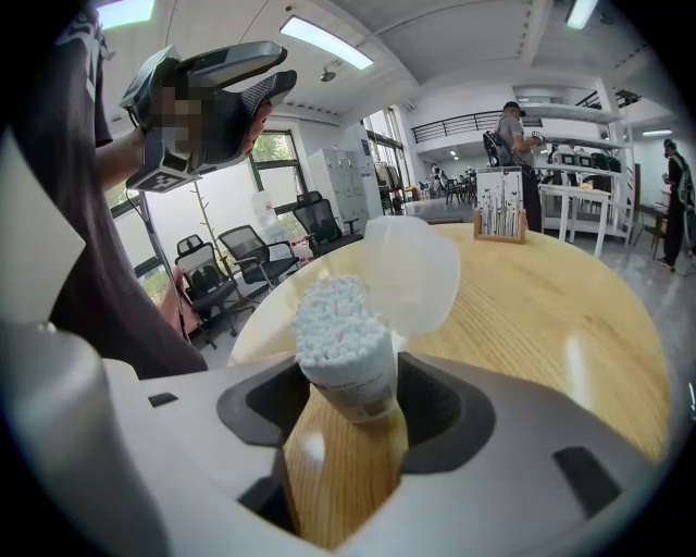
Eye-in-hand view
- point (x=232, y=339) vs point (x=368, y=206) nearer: Point (x=232, y=339)
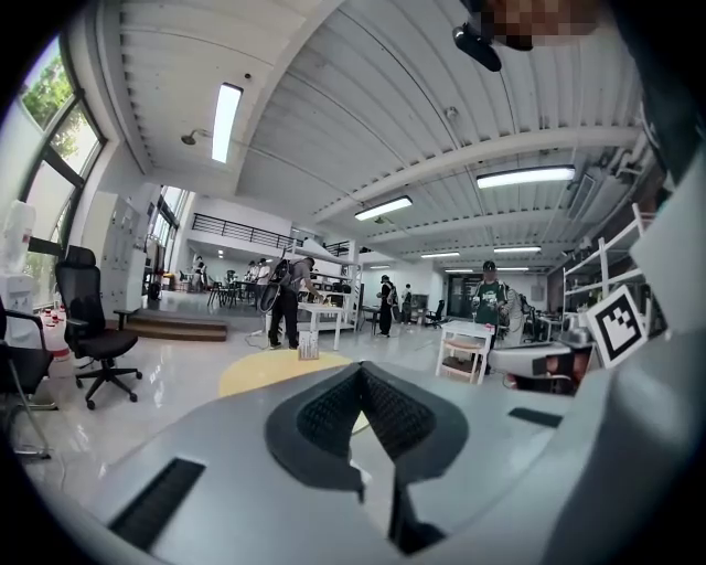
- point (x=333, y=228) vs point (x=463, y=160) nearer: Point (x=463, y=160)
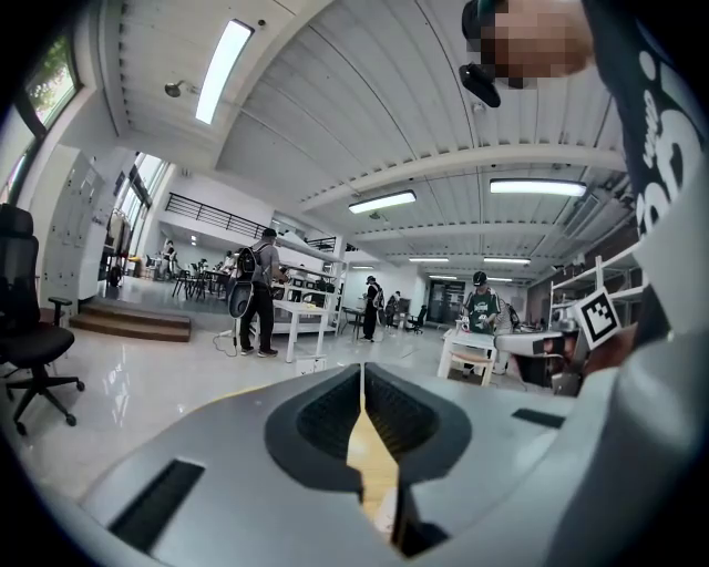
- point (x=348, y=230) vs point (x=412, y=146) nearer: Point (x=412, y=146)
